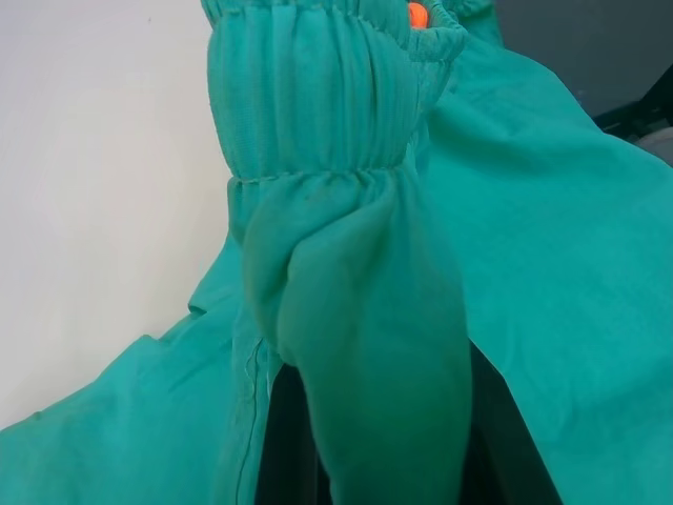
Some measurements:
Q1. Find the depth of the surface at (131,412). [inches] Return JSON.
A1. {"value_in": 6.6}

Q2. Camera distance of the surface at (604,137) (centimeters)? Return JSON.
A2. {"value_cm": 15.6}

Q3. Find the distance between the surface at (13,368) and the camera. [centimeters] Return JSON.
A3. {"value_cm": 20.8}

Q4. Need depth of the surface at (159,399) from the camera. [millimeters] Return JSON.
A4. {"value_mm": 168}

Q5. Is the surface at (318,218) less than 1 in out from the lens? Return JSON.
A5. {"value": false}

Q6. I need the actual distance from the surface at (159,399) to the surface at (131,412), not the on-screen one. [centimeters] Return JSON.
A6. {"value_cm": 1.2}

